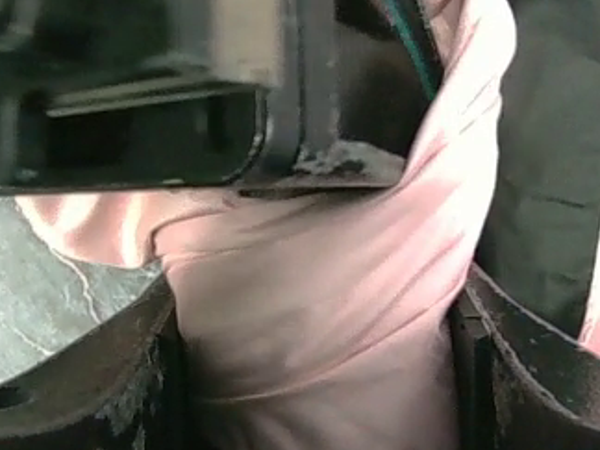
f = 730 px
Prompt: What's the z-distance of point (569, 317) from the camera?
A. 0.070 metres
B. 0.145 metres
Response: B. 0.145 metres

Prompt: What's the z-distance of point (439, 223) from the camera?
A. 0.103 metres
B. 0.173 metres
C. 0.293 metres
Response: A. 0.103 metres

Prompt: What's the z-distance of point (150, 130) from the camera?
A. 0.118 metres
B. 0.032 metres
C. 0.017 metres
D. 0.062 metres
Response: D. 0.062 metres

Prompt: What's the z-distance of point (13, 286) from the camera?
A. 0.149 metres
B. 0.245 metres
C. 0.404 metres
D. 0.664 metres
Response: A. 0.149 metres

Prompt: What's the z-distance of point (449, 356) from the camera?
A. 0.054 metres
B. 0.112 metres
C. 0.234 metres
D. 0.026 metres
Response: B. 0.112 metres

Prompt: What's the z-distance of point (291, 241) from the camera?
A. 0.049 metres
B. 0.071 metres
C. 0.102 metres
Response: C. 0.102 metres

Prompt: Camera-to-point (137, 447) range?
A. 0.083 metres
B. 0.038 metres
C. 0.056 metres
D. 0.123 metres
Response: A. 0.083 metres

